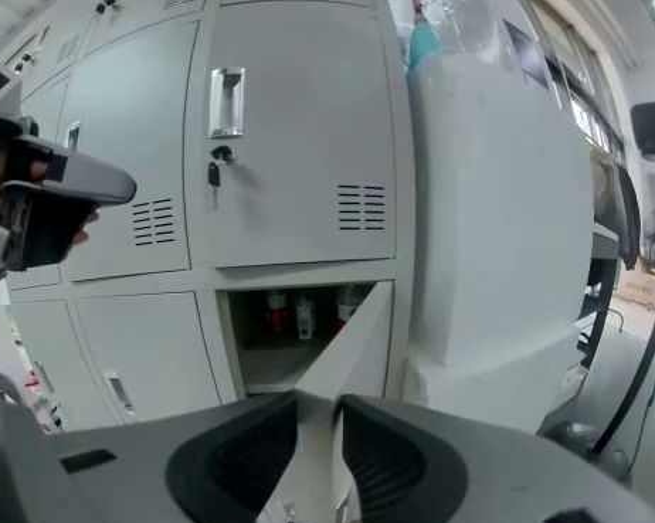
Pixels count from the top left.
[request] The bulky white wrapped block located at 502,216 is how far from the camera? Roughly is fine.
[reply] 0.27 m
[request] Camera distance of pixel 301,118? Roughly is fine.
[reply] 0.26 m
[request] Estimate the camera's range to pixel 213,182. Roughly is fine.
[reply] 0.21 m
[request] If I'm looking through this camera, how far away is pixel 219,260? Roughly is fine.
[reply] 0.26 m
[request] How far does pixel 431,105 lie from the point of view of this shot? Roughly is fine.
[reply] 0.28 m
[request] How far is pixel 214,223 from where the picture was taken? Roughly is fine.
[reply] 0.25 m
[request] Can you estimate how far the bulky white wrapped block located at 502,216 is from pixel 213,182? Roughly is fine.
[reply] 0.39 m
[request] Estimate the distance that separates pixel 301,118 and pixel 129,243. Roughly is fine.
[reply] 0.30 m
